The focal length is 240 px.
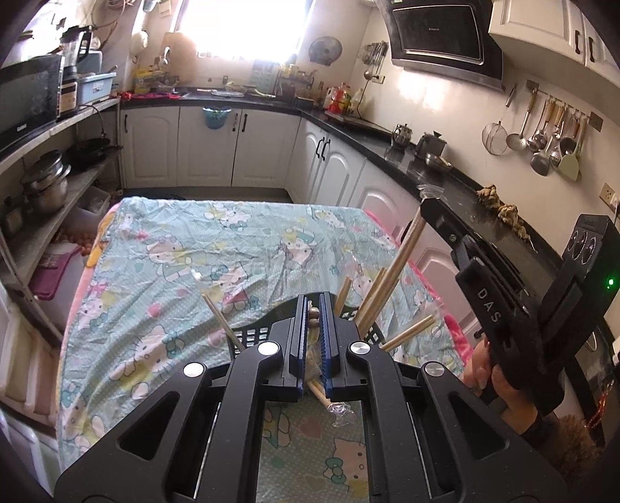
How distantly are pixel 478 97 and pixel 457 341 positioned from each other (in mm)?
1189

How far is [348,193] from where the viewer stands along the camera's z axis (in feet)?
3.470

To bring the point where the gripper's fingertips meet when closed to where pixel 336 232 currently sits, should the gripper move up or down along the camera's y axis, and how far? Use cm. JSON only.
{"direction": "up", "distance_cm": 7.2}

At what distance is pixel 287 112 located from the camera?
4.692 feet

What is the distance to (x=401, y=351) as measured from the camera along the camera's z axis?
38.7 centimetres

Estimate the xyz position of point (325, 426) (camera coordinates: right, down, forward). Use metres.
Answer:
(0.022, 0.248, 0.260)

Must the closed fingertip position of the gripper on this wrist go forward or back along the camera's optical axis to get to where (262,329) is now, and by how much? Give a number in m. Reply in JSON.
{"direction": "forward", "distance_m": 0.112}

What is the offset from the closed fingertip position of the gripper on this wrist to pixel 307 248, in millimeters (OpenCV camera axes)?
(-3, -32, 418)

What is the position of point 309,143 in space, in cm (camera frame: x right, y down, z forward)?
(0.0, -64.6, 139.6)

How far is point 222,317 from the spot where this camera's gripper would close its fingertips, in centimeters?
12.2

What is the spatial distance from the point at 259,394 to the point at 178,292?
371 millimetres

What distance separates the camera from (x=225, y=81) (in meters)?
1.514

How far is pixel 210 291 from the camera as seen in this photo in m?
0.390

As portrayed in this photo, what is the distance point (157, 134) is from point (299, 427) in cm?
165.5

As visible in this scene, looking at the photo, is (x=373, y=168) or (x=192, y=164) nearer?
(x=373, y=168)

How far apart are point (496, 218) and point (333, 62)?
187.2 centimetres

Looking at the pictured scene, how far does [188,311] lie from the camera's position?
1.132 feet

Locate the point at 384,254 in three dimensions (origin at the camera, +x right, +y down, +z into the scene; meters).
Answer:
(0.199, 0.020, 0.610)

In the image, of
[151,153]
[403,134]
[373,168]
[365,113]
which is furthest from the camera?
[365,113]

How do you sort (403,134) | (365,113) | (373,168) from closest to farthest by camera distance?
(373,168) < (403,134) < (365,113)

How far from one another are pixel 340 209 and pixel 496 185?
31.95 inches

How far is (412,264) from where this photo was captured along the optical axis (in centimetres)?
61.7

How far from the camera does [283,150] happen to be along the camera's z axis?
160.8 cm

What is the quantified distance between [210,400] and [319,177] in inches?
52.30

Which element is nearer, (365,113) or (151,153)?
(151,153)

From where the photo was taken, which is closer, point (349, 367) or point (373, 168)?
point (349, 367)

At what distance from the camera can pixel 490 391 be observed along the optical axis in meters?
0.116
